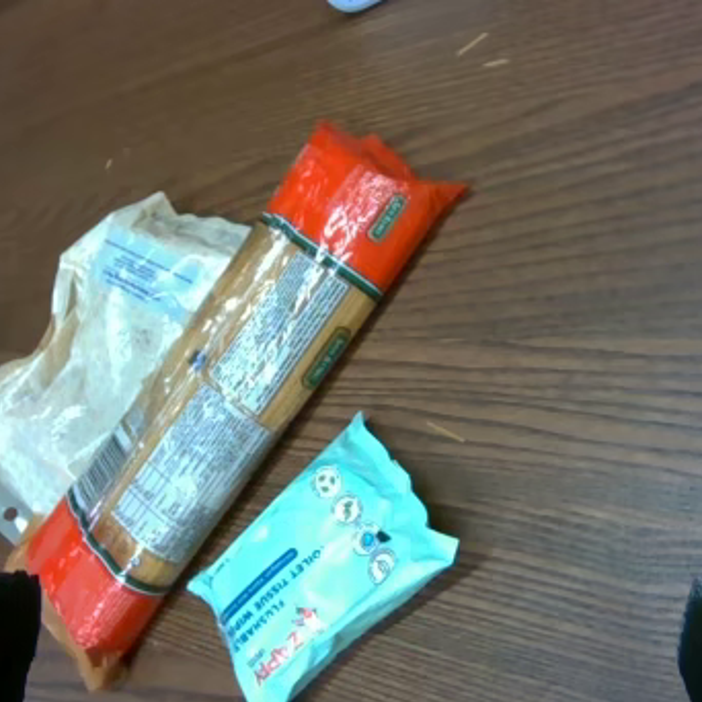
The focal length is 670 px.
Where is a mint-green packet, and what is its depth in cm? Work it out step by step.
Location: (341, 551)
Edges: (230, 649), (410, 484)
Span in pixels = √((410 - 230)² + (649 - 484)²) = 244 px
Physical span ≈ 10.6 cm
Distance from the camera = focal length · physical span / span in pixels = 670 · 10.6 / 244 = 29.1 cm
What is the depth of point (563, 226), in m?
0.30
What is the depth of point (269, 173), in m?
0.41
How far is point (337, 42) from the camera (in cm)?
41.0
